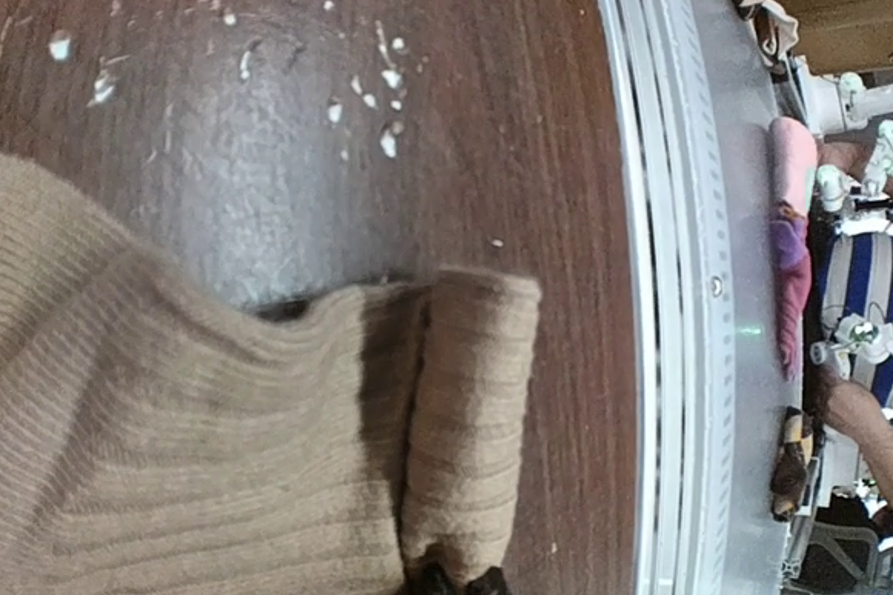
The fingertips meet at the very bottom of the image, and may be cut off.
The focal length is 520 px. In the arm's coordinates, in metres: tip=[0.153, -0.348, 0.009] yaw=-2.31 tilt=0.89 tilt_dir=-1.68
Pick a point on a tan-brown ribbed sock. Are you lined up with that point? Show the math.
Tan-brown ribbed sock: at (177, 468)
Spot straight below the gripper: (427, 575)
Gap right in the image ≈ -0.052 m
Gap up in the image ≈ 0.033 m
Image right, in the arm's axes = (cos(yaw), sin(yaw)) = (cos(-2.31), sin(-2.31)) = (-0.674, -0.739)
Image up, in the arm's axes = (-sin(yaw), cos(yaw)) = (0.739, -0.674)
Move = gap right × image right + gap up × image up = -0.052 × (-0.674, -0.739) + 0.033 × (0.739, -0.674) = (0.059, 0.016) m
Target = tip + move = (0.153, -0.348) + (0.059, 0.016) = (0.212, -0.332) m
Distance to move = √(0.059² + 0.016²) = 0.061 m
Lined up (within 0.02 m)? 0.061 ≥ 0.02, so no
